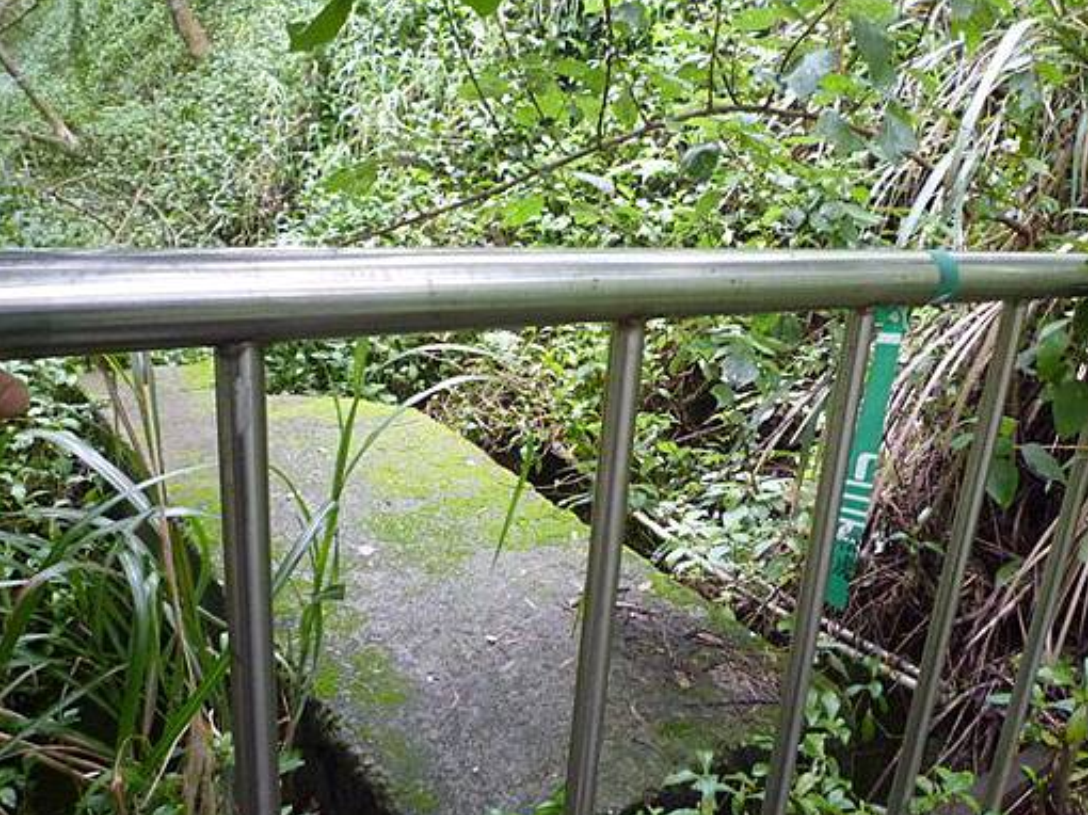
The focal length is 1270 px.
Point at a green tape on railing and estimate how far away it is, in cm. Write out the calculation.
Pixel: (865, 451)
Opposite edges: (835, 606), (894, 308)
Span in pixels = √((894 - 835)² + (606 - 308)²) = 304 px
Real span ≈ 30.7 cm
Distance = focal length × real span / span in pixels = 1270 × 30.7 / 304 = 128.3 cm
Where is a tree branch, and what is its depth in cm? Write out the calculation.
Pixel: (570, 161)
Opposite edges: (336, 242), (813, 114)
Span in pixels = √((813 - 336)² + (242 - 114)²) = 494 px
Real span ≈ 68.9 cm
Distance = focal length × real span / span in pixels = 1270 × 68.9 / 494 = 177.1 cm
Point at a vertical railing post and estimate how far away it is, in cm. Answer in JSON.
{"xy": [952, 566], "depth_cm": 146.0}
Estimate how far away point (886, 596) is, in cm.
213.8
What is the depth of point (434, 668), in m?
1.917
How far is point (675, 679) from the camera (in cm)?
192.8
